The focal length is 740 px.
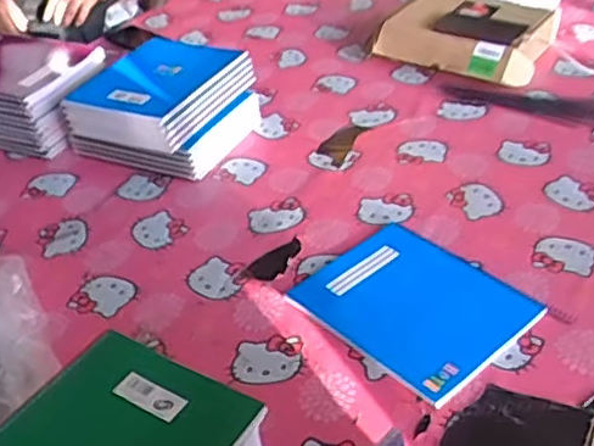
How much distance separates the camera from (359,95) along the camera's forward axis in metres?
1.470

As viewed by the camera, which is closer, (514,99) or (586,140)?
(586,140)

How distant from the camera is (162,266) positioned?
3.423ft

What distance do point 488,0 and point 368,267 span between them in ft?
3.328

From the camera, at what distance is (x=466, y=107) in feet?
4.570

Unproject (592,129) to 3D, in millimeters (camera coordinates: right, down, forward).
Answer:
(534, -168, 1316)

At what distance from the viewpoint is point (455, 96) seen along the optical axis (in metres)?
1.426

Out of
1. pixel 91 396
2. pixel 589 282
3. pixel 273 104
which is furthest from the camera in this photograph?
pixel 273 104

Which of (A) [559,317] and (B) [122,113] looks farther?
(B) [122,113]

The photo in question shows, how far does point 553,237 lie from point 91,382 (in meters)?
0.659

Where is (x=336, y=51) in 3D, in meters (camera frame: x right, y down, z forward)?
(0.090, -0.390, 1.673)

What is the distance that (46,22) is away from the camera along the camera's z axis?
1698mm

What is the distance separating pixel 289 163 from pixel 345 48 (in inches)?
20.57

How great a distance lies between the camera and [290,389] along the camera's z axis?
841mm

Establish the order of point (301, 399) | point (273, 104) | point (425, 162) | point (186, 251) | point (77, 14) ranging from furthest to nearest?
point (77, 14) > point (273, 104) > point (425, 162) > point (186, 251) > point (301, 399)

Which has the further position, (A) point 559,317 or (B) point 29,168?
(B) point 29,168

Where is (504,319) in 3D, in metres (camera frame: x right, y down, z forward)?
(0.256, 0.120, 0.902)

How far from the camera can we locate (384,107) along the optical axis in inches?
55.05

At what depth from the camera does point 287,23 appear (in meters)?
1.777

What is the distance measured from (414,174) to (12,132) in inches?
27.69

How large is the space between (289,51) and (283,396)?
983 mm

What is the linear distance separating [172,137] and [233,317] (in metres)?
0.379

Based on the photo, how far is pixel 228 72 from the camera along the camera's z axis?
126.2 centimetres
